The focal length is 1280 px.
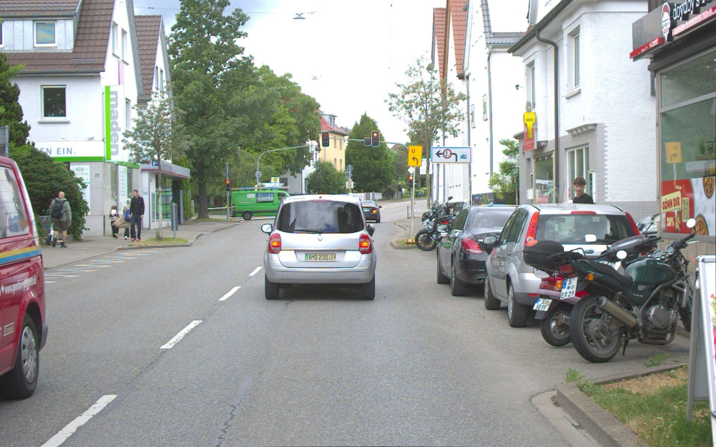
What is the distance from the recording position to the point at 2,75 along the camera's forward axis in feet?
127

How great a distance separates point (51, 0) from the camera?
5346 cm

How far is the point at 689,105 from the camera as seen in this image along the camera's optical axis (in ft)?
80.4

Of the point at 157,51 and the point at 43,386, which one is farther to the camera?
the point at 157,51

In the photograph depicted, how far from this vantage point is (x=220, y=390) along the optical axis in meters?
10.2

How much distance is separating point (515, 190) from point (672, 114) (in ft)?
78.5

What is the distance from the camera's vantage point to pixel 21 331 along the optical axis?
928cm

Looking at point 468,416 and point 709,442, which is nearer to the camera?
point 709,442

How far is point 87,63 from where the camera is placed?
170 feet

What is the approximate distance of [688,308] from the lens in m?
12.0

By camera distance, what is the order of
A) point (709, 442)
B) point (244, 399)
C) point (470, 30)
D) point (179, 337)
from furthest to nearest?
point (470, 30), point (179, 337), point (244, 399), point (709, 442)

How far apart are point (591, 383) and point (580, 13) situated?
23.6m

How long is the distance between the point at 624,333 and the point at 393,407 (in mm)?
3060

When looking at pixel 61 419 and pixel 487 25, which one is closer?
pixel 61 419

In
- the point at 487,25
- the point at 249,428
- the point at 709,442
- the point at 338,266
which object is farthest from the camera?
the point at 487,25

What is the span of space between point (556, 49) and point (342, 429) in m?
30.5

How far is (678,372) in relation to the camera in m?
10.7

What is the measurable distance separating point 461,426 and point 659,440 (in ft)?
5.33

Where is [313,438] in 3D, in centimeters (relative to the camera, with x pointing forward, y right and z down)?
(824, -27, 141)

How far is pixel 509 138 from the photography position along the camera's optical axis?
50407 millimetres

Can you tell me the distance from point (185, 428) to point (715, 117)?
59.6 ft

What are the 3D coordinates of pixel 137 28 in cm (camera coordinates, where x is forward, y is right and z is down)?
(5808, -994, -862)

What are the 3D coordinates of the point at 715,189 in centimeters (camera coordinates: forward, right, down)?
(2189, 616, -50)
